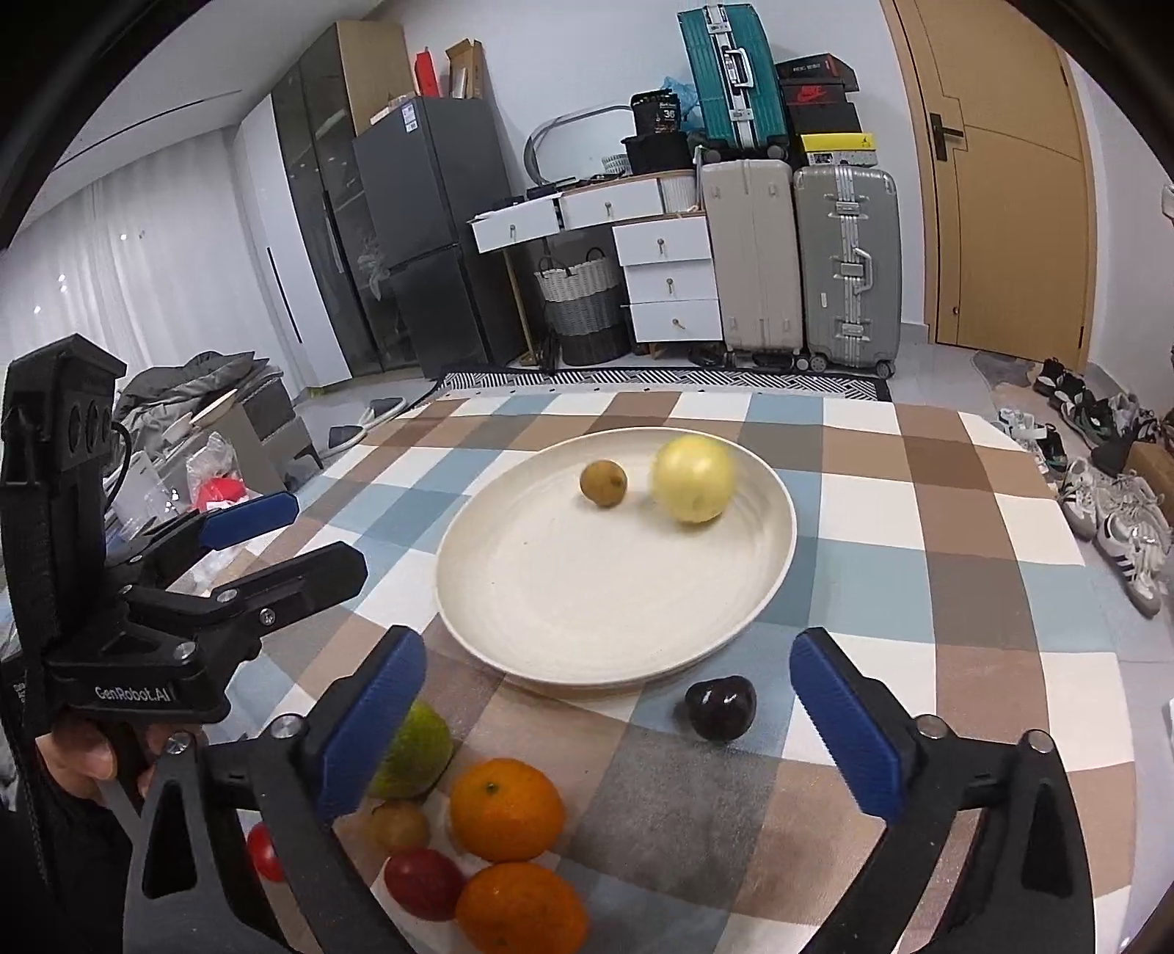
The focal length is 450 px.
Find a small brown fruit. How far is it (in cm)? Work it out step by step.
Location: (602, 481)
Endpoints: (584, 468), (623, 497)
Span in pixels = sqrt((623 - 584)^2 + (497 - 468)^2) = 49 px
Actual span: about 3.0 cm
Depth = focal length * actual span / span in pixels = 450 * 3.0 / 49 = 27.6 cm
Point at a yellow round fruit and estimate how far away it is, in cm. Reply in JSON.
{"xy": [694, 478], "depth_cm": 23.5}
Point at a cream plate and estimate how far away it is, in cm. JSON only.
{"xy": [588, 610], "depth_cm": 22.3}
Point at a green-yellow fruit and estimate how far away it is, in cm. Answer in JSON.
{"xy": [415, 748], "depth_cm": 14.3}
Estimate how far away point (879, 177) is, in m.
0.93
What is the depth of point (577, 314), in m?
1.73
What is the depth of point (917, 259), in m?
1.42
